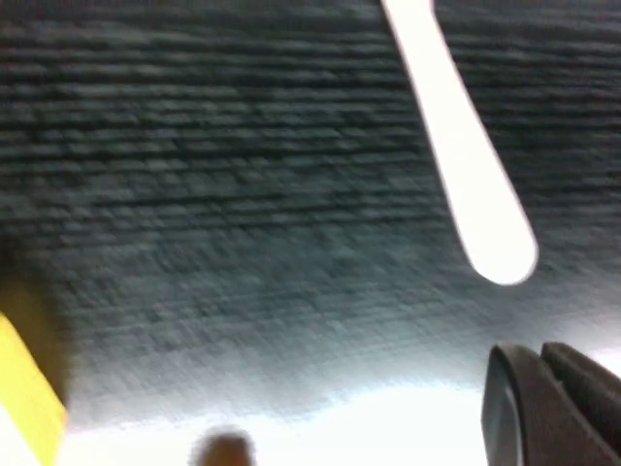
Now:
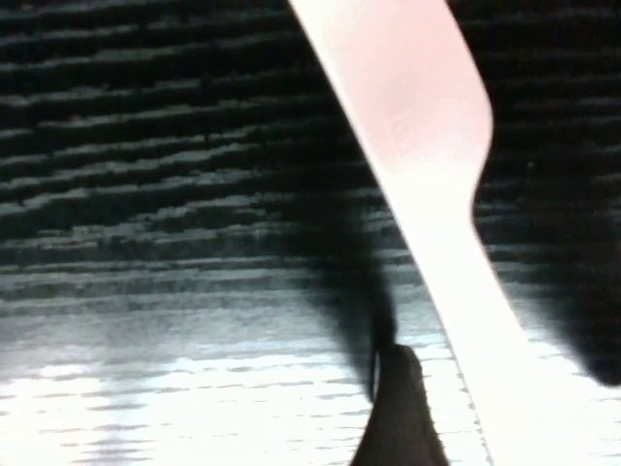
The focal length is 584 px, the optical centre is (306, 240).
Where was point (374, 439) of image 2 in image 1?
on the gripper
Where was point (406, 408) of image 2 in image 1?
on the gripper
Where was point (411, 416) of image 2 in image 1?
on the gripper
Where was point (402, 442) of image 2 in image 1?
on the gripper
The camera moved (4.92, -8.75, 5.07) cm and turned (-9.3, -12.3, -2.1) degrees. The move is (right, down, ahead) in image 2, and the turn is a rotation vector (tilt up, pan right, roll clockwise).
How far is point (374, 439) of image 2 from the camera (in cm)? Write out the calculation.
Same point in image 1: it moves with the camera, so can't triangulate
Depth ~ 7.8 cm
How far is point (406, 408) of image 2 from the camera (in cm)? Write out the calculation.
Same point in image 1: it moves with the camera, so can't triangulate
Depth ~ 8.7 cm
